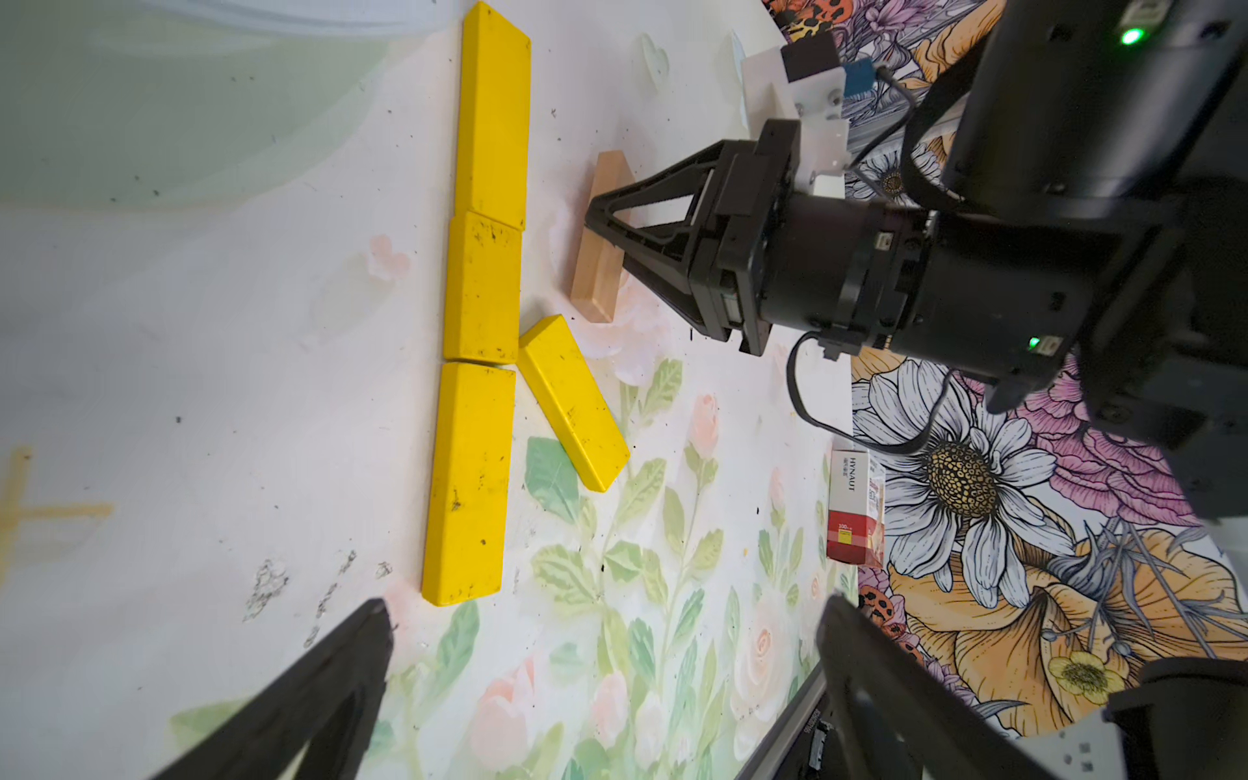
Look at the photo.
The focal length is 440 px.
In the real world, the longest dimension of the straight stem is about 5.8 cm.
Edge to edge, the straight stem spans 3.1 cm.
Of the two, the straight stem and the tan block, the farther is the tan block.
